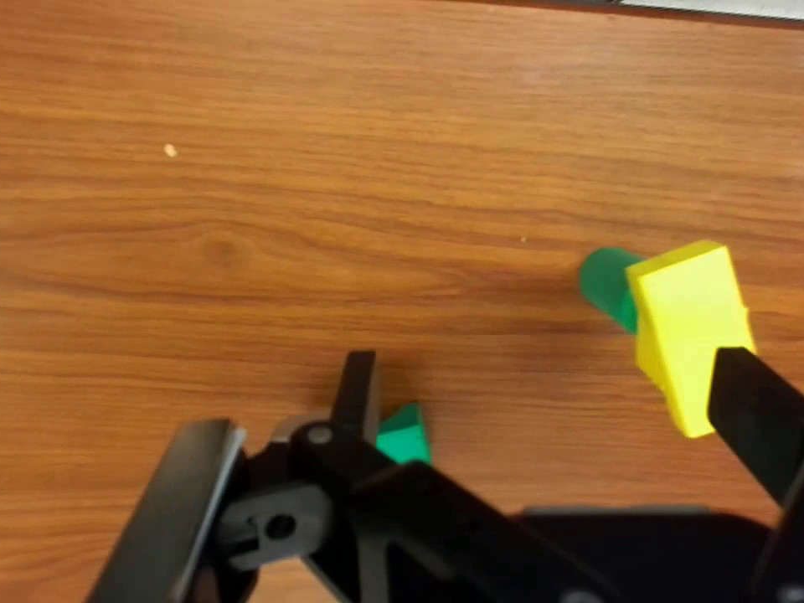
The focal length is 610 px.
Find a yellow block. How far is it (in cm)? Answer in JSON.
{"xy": [682, 283], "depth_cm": 20.0}
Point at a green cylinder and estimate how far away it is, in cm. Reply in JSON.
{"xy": [605, 283], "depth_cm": 26.4}
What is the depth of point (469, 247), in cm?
29.9
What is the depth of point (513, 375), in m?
0.31
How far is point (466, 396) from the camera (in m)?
0.32
